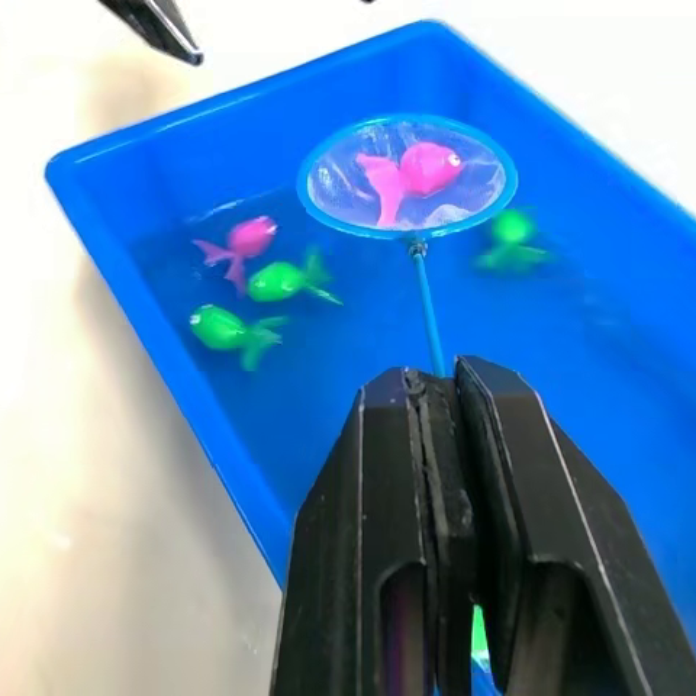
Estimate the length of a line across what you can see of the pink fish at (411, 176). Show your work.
Real span ≈ 3.1 cm
Endpoints: (375, 189), (460, 160)
Span in the image = √((460 - 375)² + (189 - 160)²) = 90 px
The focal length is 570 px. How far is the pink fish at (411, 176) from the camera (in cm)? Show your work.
Distance from the camera = focal length · real span / span in the image = 570 · 3.1 / 90 = 19.6 cm
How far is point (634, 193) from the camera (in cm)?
21.9
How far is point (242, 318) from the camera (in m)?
0.244
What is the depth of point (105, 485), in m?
0.220
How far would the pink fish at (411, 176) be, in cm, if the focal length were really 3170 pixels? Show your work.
Distance from the camera = focal length · real span / span in the image = 3170 · 3.1 / 90 = 109.2 cm
